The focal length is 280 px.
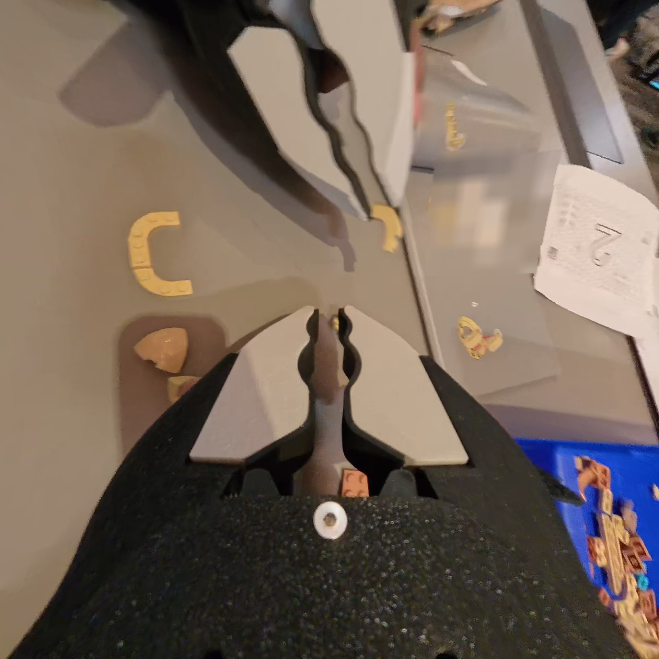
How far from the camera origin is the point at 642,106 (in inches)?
114.06

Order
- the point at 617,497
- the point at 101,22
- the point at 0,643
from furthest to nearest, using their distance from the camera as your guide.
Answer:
the point at 617,497
the point at 101,22
the point at 0,643

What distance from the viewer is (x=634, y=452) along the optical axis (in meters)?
0.121

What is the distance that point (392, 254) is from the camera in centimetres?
20.1

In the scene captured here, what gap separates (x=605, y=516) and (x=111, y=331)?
33.5 centimetres

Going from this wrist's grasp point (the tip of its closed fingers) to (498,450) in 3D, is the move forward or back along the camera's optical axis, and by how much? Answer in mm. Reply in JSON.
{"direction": "back", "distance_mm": 78}

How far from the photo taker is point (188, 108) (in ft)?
0.562

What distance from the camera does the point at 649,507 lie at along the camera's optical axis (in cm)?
22.4

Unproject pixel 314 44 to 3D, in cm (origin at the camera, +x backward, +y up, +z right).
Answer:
(-13.4, 13.9, -0.7)

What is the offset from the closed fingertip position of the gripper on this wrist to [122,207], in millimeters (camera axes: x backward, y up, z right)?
(-1, 55, -109)

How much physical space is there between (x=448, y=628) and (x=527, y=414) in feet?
0.718

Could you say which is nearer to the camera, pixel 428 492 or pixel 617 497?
pixel 428 492

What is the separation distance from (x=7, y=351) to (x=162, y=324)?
57mm

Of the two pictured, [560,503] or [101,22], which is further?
[101,22]

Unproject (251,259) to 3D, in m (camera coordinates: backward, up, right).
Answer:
(-0.163, 0.041, -0.046)

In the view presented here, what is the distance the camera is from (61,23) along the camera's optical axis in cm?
15.6

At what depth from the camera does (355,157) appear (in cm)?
21.1

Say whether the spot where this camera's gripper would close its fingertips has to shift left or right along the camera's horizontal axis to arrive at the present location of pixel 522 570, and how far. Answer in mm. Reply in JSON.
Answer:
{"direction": "right", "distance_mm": 31}

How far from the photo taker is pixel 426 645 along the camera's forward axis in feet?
0.123

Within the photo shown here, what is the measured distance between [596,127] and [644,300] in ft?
0.831

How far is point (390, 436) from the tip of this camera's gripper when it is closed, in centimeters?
8.5

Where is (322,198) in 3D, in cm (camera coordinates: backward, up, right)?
(-19.1, 9.0, -0.5)

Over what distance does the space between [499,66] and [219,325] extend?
43.0 cm

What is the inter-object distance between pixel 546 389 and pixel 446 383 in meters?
0.199

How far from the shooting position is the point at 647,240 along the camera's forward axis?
29.4 cm

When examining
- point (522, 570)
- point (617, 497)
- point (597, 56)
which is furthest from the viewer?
point (597, 56)
